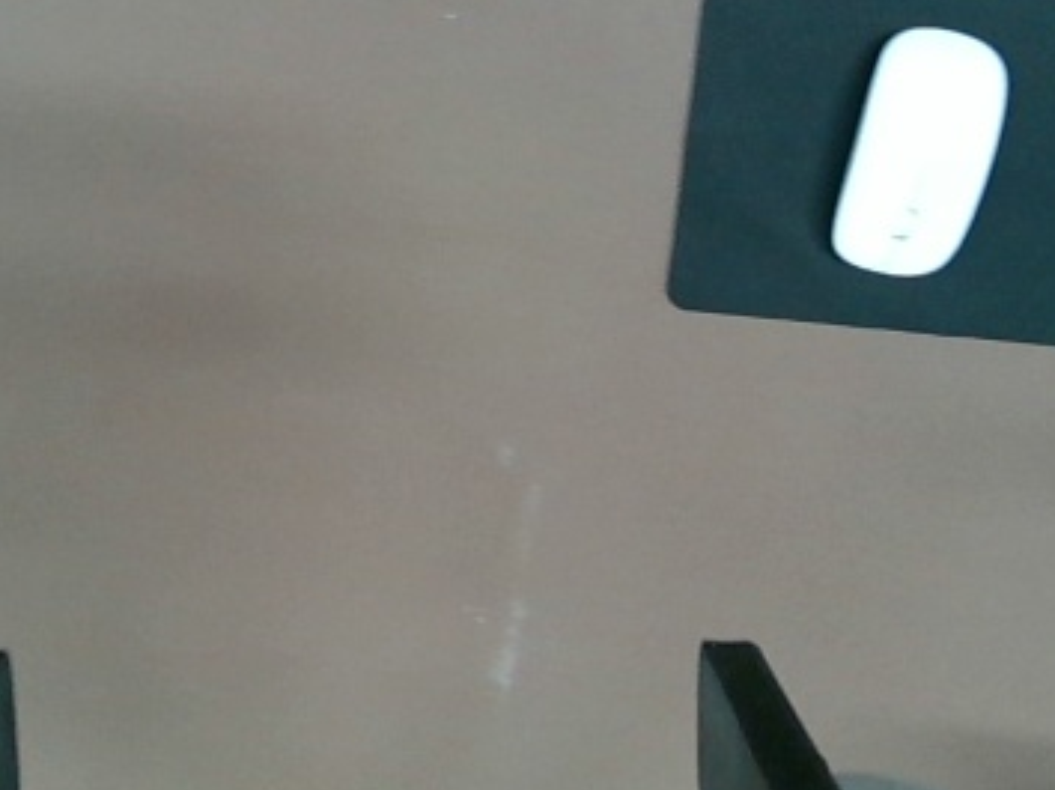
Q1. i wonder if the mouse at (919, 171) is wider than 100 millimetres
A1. nope

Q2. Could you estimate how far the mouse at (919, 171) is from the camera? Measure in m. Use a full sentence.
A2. The distance from the camera to the mouse at (919, 171) is 0.518 metres.

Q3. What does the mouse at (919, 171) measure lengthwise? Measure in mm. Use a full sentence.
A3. The longest side of the mouse at (919, 171) is approximately 114 millimetres.

